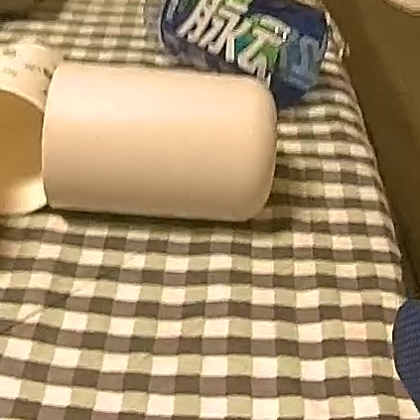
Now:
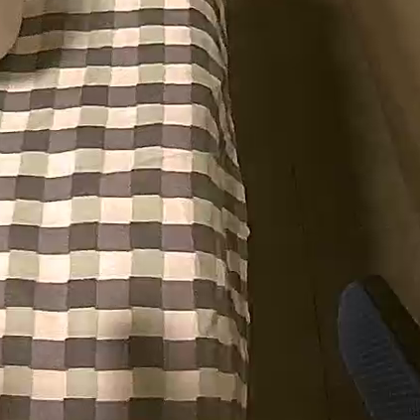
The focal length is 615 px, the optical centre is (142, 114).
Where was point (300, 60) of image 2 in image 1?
hidden
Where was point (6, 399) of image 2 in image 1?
out of view
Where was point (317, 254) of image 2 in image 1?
out of view
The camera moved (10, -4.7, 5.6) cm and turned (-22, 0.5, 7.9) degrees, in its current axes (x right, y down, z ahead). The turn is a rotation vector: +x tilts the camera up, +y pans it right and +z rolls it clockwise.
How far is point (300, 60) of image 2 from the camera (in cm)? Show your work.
In image 1: hidden, so can't triangulate
Depth by eye ≈ 85.0 cm
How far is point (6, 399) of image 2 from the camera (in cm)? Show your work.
In image 1: out of view, so can't triangulate
Depth by eye ≈ 16.5 cm
